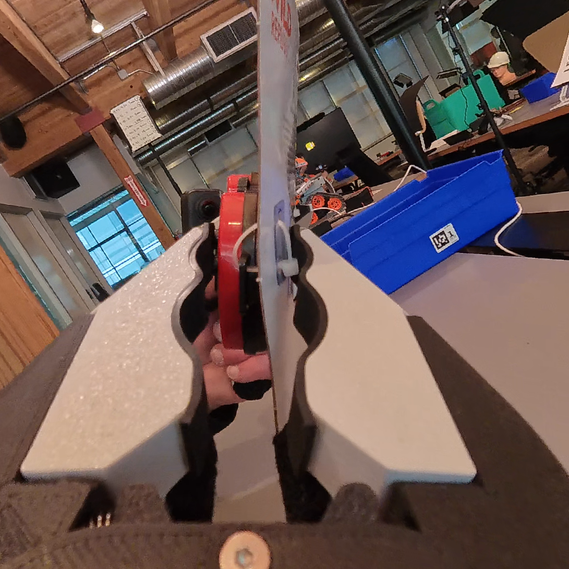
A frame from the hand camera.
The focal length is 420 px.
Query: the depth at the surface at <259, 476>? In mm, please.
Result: 411 mm
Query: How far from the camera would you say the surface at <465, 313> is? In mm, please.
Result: 490 mm
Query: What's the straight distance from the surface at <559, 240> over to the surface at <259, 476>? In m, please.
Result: 0.443 m
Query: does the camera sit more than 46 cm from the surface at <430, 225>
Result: yes
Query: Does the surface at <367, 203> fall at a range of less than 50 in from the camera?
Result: yes
